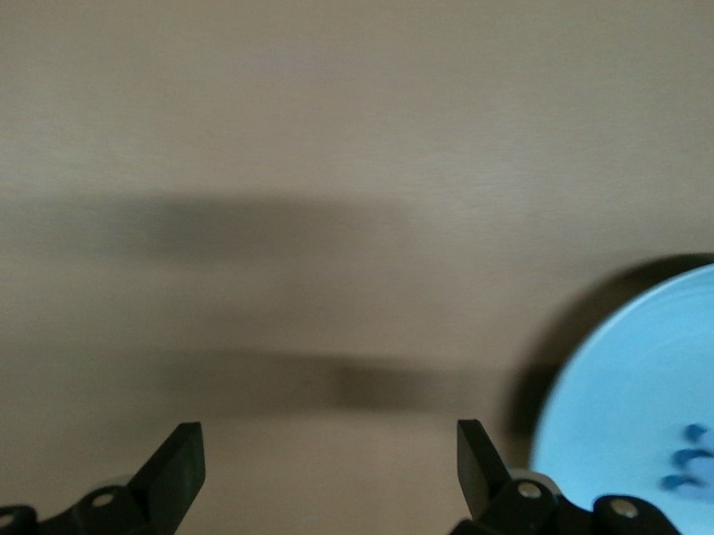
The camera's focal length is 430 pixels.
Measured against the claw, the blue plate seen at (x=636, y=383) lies right.
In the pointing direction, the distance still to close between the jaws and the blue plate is 5 centimetres.
